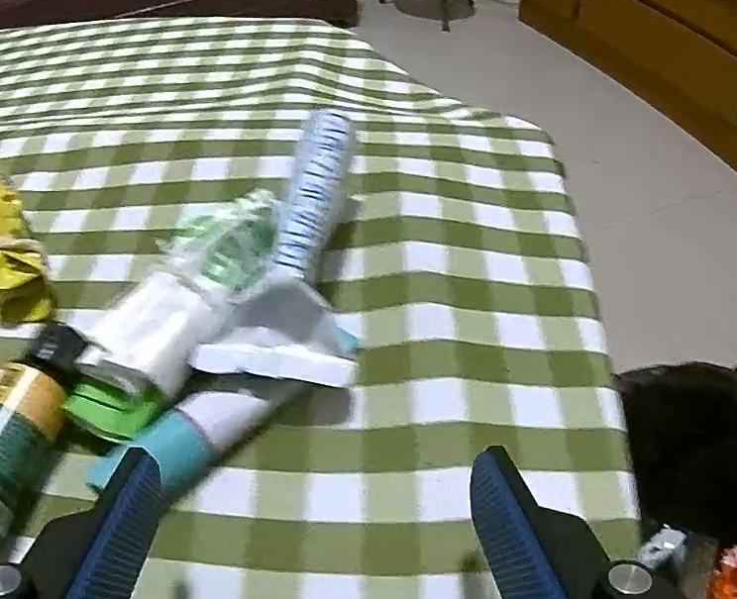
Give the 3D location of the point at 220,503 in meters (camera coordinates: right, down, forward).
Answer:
(-0.036, 0.051, 0.144)

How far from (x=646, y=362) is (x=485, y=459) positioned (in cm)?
93.5

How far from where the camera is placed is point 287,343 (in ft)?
0.532

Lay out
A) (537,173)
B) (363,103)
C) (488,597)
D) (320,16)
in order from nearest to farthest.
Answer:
(488,597) → (537,173) → (363,103) → (320,16)

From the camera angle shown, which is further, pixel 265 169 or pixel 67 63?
pixel 67 63

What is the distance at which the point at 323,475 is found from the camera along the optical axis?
0.495 ft

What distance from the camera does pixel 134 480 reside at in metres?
0.096

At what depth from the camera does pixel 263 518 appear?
0.466 ft

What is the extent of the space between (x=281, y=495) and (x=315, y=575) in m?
0.024

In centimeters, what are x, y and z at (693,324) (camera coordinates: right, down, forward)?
(58.9, 4.2, 99.8)

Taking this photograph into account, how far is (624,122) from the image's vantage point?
149.0cm

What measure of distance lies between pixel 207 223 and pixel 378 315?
60 mm

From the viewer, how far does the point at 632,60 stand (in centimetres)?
155.9

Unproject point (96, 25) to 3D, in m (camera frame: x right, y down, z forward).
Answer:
(-0.223, -0.232, 0.442)

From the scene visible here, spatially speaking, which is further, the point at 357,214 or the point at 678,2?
the point at 678,2

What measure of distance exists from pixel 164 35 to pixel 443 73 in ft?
4.432

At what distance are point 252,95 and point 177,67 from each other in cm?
8.4

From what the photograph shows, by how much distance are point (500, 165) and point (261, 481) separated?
165mm

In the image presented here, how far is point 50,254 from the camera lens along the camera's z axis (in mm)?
212

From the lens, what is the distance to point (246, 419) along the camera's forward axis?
6.10 inches

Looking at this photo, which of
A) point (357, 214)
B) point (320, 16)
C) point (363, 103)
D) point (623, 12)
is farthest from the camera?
point (320, 16)

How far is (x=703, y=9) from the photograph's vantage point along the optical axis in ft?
4.091

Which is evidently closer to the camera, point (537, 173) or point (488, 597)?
point (488, 597)
